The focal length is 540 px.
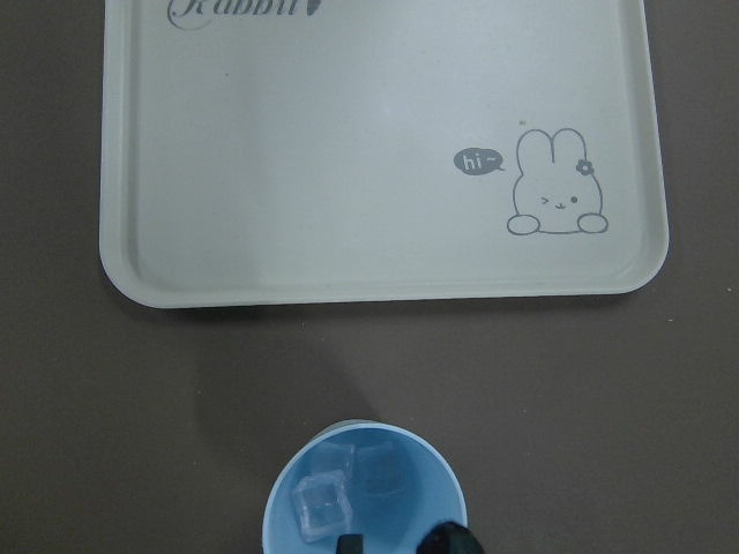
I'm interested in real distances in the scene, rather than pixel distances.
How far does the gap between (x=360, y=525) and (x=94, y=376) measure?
0.518ft

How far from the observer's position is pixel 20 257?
0.926 ft

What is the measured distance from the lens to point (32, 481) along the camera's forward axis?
0.884 feet

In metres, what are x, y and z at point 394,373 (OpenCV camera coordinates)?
(0.013, 0.051, 0.292)

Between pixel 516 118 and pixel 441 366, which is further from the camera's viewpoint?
pixel 516 118

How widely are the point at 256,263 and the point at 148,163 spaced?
8.1cm

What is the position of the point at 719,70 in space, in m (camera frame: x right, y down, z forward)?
(0.218, -0.131, 0.333)

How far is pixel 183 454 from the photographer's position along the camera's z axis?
27.8 centimetres

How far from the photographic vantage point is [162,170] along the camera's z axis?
29.4cm

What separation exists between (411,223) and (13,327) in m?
0.22

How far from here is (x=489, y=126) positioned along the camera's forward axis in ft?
1.03

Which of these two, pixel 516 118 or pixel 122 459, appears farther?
pixel 516 118

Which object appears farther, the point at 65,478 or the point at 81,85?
the point at 81,85

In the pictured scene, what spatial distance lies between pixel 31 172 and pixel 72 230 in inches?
1.53

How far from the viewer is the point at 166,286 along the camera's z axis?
285mm

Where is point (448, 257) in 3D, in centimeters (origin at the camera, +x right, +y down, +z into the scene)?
(4.4, -1.3, 30.2)

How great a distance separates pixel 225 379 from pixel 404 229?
0.416 feet

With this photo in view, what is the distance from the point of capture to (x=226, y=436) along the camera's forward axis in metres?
0.28

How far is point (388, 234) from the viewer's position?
11.83 inches

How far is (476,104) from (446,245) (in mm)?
87

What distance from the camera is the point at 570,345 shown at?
30.3 cm
